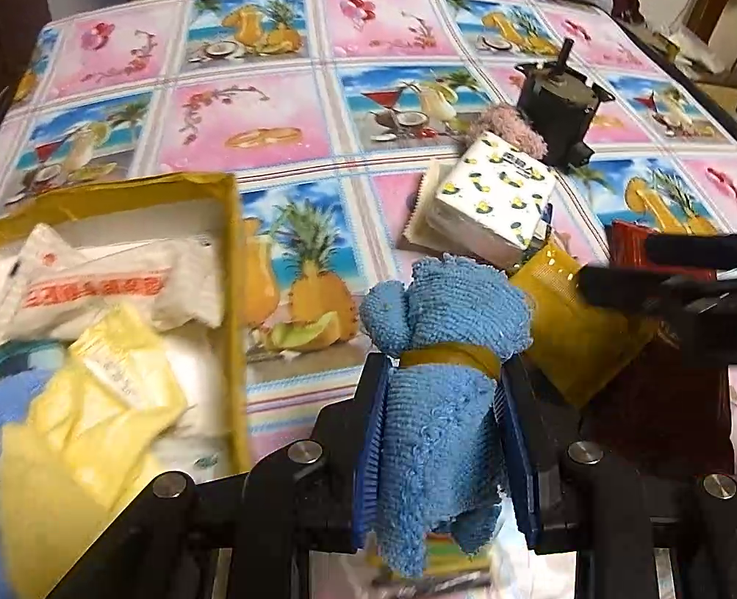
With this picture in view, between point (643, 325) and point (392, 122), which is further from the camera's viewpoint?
point (392, 122)

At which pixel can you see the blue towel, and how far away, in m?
(440, 361), 0.103 m

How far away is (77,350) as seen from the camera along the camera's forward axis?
167 millimetres

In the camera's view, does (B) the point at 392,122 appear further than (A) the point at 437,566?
Yes

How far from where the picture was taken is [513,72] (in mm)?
382

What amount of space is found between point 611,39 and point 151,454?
655 millimetres

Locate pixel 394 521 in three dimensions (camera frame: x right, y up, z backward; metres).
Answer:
(0.004, -0.047, -0.087)

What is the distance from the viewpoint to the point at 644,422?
0.18m

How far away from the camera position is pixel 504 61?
39.4 centimetres

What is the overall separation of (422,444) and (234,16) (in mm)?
455

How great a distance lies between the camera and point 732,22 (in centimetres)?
147.5

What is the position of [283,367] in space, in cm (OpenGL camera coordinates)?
(-4.0, -3.2, -20.8)

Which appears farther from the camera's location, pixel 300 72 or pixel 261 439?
pixel 300 72

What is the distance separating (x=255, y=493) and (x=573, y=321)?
16.9cm

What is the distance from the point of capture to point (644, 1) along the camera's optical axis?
1464mm

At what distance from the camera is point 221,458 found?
172 millimetres

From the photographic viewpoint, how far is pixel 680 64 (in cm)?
136.9

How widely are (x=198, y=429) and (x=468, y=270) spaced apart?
0.13m
